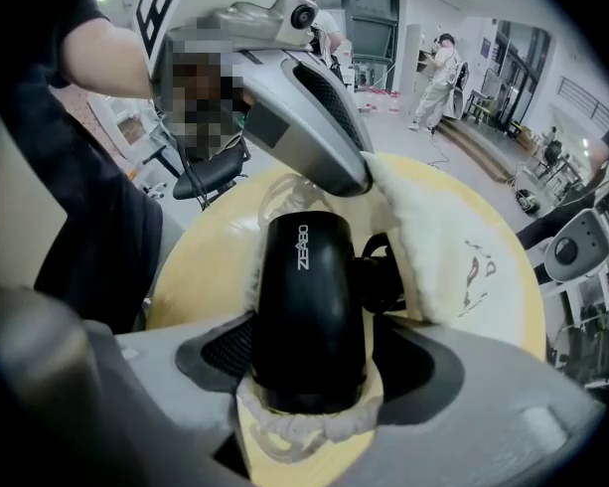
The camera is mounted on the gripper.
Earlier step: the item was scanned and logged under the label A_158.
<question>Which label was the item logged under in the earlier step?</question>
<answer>The item was logged under the label A_158.</answer>
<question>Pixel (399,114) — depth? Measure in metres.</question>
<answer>1.94 m</answer>
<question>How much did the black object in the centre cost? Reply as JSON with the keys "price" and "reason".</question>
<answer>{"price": null, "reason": "The photo does not show what the object cost."}</answer>
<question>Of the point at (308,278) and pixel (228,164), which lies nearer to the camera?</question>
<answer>the point at (308,278)</answer>
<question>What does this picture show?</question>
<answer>A wide-angle view from a gripper shows a black rounded object and a white cloth-like item by a round yellow surface, with people and furniture in the room behind.</answer>
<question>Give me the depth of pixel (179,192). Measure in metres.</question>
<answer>0.76 m</answer>
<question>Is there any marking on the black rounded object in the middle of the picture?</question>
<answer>Yes, it has pale lettering printed on its side that seems to read ZEABO.</answer>
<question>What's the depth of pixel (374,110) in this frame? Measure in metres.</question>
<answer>1.98 m</answer>
